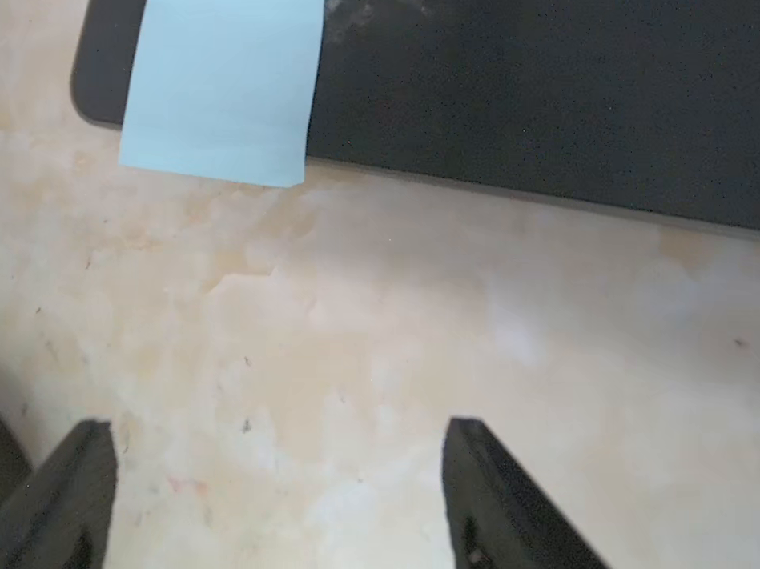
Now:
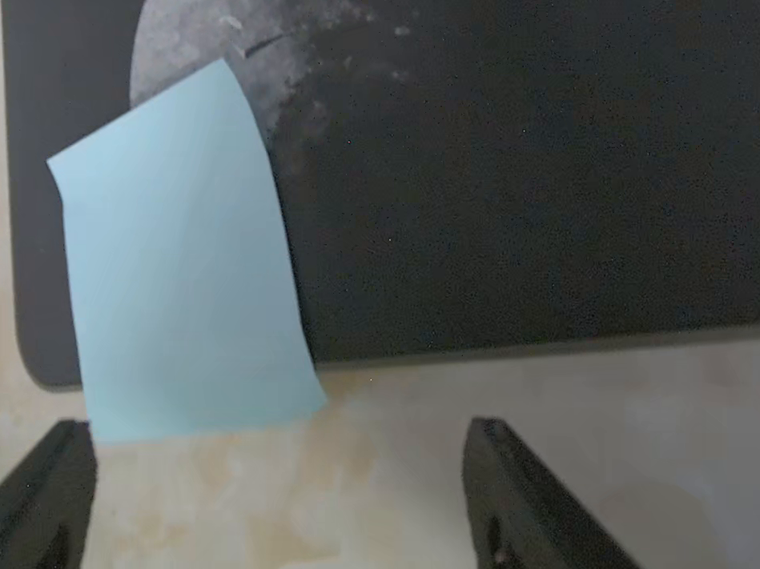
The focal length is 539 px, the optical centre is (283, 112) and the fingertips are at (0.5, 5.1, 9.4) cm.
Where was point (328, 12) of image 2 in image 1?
out of view
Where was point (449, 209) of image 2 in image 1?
[422, 94]
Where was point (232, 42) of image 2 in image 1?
out of view
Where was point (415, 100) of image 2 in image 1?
[429, 28]
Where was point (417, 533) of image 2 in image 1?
[327, 274]
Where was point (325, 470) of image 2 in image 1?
[278, 226]
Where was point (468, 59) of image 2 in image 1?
[468, 17]
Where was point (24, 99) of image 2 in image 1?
out of view
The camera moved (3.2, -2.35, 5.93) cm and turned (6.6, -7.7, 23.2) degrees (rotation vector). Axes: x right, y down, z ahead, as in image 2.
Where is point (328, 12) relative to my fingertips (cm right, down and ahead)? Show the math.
In image 1: out of view, so can't triangulate
Depth ≈ 11.5 cm
Right of the camera = (x - centre x) × depth / focal length = (328 - 283) × 11.5 / 539 = 1.0 cm
Down from the camera = (y - centre y) × depth / focal length = (12 - 112) × 11.5 / 539 = -2.1 cm
From the fingertips = (right, down, depth) - fingertips = (1.0, -2.1, 11.5) - (0.5, 5.1, 9.4) = (0.5, -7.2, 2.1) cm
Would the fingertips close on that exact spot? no
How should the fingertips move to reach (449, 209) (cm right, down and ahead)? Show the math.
In image 1: (422, 94)
Lens distortion: small
Without the rotation = (422, 94) rotated by (-6.6, 7.7, -23.2) degrees = (493, 85)
Disparity in y = 85 - 209 = -124 px
Pixels from centre = 85 - 112 = -27 px
Depth = (focal length × move down - pixels from centre × move ahead) / disparity = (539 × (-2.35) - (-27) × 5.93) / (-124) = (-1266.65 - (-160.11)) / (-124) = -1106.54 / (-124) = 8.9 cm
Right of the camera = (x - centre x) × depth / focal length = (449 - 283) × 8.9 / 539 = 2.7 cm
Down from the camera = (y - centre y) × depth / focal length = (209 - 112) × 8.9 / 539 = 1.6 cm
From the fingertips = (right, down, depth) - fingertips = (2.7, 1.6, 8.9) - (0.5, 5.1, 9.4) = (2.2, -3.5, -0.5) cm
Would the fingertips close on that exact spot? no
